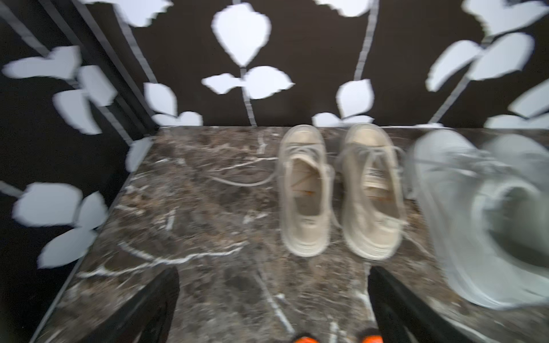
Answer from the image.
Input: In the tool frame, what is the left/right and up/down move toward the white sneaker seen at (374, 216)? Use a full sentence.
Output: Move the gripper 141 mm to the right and 84 mm down.
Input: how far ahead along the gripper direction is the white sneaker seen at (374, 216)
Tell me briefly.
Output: 140 mm or so.
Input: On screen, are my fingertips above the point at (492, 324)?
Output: Yes.
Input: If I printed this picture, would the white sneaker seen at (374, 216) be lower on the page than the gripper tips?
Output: No.
